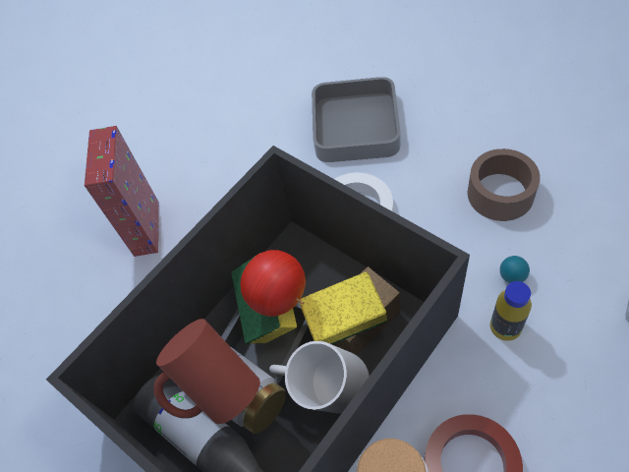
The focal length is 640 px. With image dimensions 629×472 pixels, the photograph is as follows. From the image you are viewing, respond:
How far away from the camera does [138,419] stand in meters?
0.847

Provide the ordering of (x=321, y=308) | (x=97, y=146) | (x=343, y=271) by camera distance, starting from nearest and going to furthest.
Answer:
1. (x=321, y=308)
2. (x=97, y=146)
3. (x=343, y=271)

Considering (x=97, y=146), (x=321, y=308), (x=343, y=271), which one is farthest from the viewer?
(x=343, y=271)

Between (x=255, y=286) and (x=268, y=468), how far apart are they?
24.1 centimetres

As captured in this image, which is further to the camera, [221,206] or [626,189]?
[626,189]

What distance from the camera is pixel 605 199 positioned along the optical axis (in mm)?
949

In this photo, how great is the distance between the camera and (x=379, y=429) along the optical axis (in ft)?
2.651

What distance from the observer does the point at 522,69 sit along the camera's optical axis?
3.622 ft

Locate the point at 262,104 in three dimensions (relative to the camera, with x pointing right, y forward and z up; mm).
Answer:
(-92, 1128, 233)

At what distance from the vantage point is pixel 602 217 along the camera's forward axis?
93.3 cm

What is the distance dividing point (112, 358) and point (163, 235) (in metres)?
0.272

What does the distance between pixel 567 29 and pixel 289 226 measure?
629 mm

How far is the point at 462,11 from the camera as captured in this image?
3.930ft

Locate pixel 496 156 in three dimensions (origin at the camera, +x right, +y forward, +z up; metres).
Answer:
(0.275, 0.957, 0.119)

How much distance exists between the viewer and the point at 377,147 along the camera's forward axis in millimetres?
1013

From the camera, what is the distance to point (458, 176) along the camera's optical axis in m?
1.000

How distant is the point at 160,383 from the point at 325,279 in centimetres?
31.6

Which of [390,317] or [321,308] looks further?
[390,317]

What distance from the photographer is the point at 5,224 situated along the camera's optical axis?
3.443ft

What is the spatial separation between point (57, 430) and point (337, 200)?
0.486m

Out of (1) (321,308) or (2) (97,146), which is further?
(2) (97,146)

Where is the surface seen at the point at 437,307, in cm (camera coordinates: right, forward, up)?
(14.2, 73.3, -8.2)

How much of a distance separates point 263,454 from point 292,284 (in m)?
0.234
